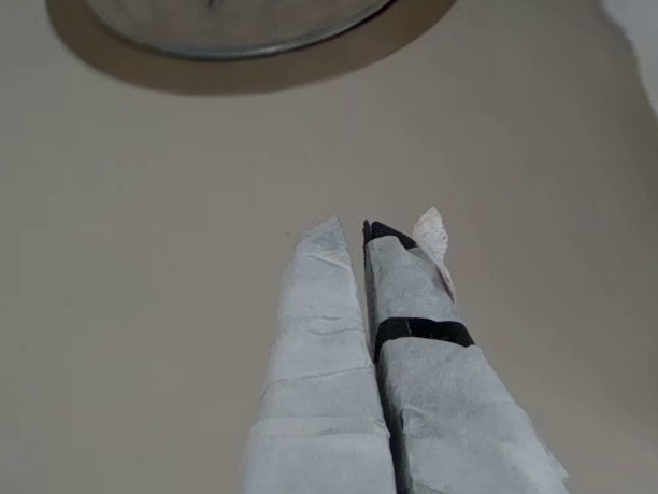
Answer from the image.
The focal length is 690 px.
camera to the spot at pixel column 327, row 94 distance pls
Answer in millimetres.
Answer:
I'd say 424 mm.
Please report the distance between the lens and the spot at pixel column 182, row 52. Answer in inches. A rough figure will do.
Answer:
It's 18 in away.
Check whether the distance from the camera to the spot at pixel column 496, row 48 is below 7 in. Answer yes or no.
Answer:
No.
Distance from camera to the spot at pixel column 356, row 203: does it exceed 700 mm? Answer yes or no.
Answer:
No.
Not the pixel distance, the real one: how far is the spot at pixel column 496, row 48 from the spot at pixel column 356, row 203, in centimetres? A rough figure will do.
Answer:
approx 15 cm
